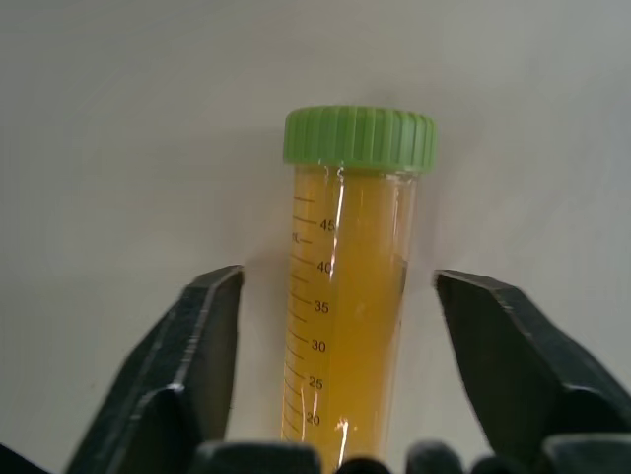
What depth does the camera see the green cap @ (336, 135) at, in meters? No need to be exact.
The green cap @ (336, 135) sits about 0.08 meters away.
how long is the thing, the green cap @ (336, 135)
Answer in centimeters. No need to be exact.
My estimate is 4 centimeters.
